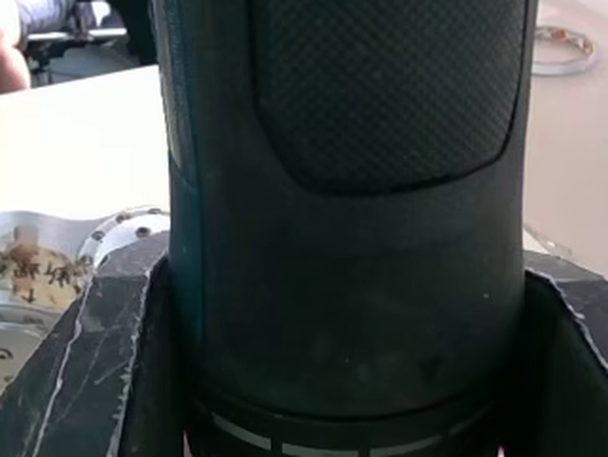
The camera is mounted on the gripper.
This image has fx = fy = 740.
[request] How far away does the surface at (374, 275) sit from the point where this was shot? Tell me briefly.
[reply] The surface at (374, 275) sits about 68 mm away.
[request] I want to know how far the surface at (478, 109) is from the camera. Tell me briefly.
[reply] Somewhere near 65 mm.
[request] What is the distance between the camera and the surface at (296, 145)? Tell me briefly.
[reply] Looks like 63 mm.
[request] The surface at (296, 145) to the surface at (377, 207), how far? Tell me briefly.
[reply] The distance is about 9 mm.
[request] Camera distance of the surface at (186, 27)? Tell me briefly.
[reply] Depth: 63 mm.
[request] Camera-to-surface at (453, 71) range? Tell me briefly.
[reply] The depth is 63 mm.
